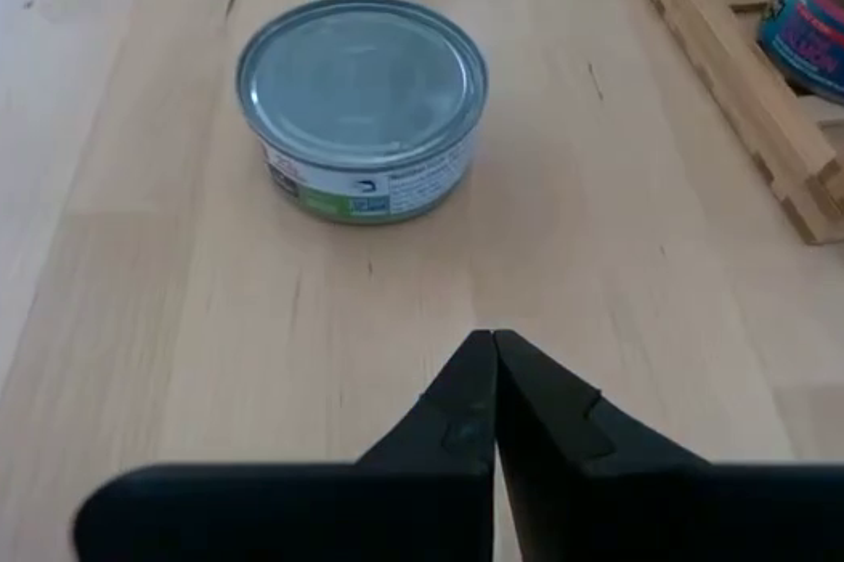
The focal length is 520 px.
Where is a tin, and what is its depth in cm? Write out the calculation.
Location: (361, 77)
Edges: (243, 109), (482, 109)
Span in the image = 482 − 243 = 239 px
Physical span ≈ 7.7 cm
Depth = focal length × physical span / span in the image = 520 × 7.7 / 239 = 16.8 cm
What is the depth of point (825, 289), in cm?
19.2
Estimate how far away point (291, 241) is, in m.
0.185
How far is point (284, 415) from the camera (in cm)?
15.5
